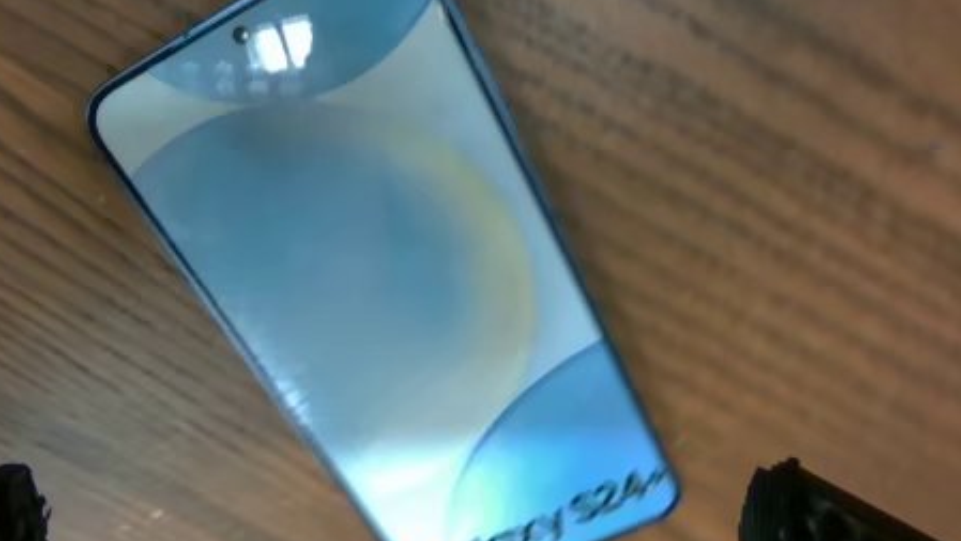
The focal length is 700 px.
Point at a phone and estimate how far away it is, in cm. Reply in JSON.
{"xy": [302, 133], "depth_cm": 13.8}
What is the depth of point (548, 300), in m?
0.15
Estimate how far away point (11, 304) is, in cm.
16.1
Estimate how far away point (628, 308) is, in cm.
16.5
